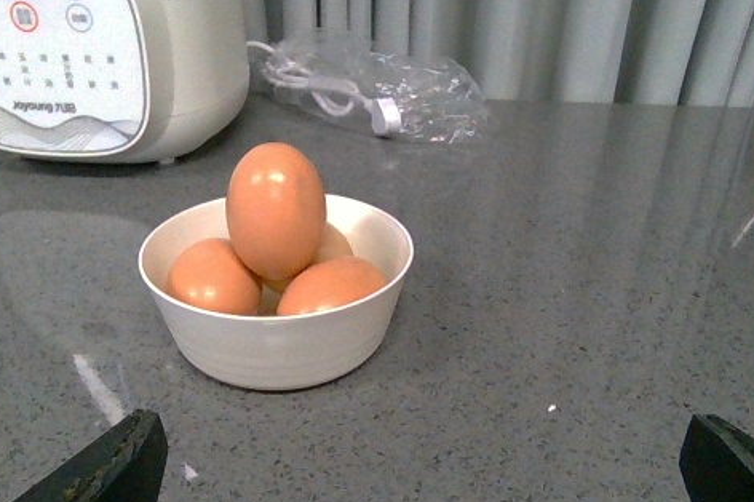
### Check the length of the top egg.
5.9 cm

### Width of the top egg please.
4.2 cm

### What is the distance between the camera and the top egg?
26.0 cm

